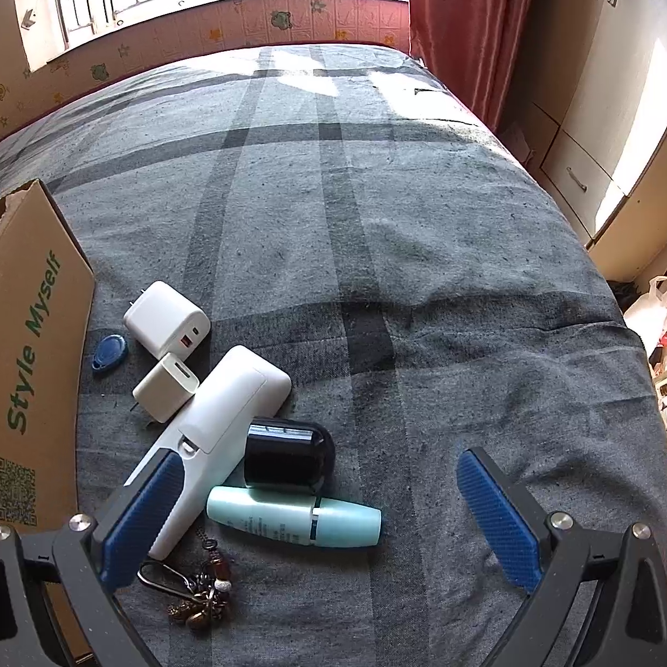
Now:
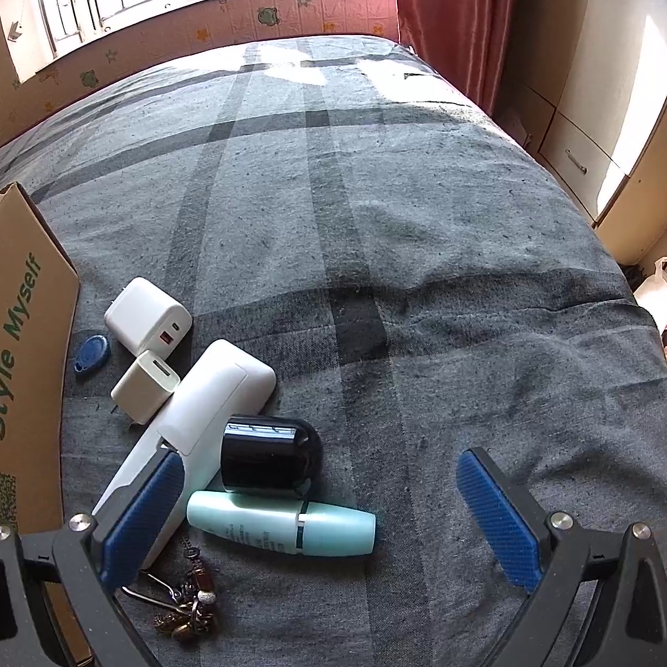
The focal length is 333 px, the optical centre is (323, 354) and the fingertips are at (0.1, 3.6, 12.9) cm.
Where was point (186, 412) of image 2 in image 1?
[208, 412]
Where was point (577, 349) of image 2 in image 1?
[566, 367]
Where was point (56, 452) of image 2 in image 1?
[72, 446]
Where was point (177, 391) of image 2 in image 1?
[198, 392]
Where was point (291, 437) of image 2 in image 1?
[309, 439]
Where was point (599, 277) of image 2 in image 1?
[591, 301]
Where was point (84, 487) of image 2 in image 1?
[101, 481]
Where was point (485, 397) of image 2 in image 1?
[480, 408]
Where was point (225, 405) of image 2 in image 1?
[245, 408]
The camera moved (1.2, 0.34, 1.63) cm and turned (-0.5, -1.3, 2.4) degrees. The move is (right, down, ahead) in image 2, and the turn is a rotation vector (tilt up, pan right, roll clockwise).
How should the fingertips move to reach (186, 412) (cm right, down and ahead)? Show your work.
Match in image 1: (208, 412)
Lens distortion: too large to triangulate
Depth by eye: about 15.6 cm
Right of the camera: about -6.9 cm
Down from the camera: about 2.9 cm
Offset = (right, down, depth) - fingertips = (-6.9, 2.9, 15.6) - (0.1, 3.6, 12.9) = (-7.0, -0.7, 2.7) cm
Between the fingers? no
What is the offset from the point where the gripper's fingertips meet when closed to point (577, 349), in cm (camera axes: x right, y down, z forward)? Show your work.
Match in image 1: (566, 367)
Lens distortion: too large to triangulate
Depth by eye: about 16.4 cm
Right of the camera: about 15.9 cm
Down from the camera: about -0.3 cm
Offset = (right, down, depth) - fingertips = (15.9, -0.3, 16.4) - (0.1, 3.6, 12.9) = (15.8, -3.9, 3.5) cm
Between the fingers? no
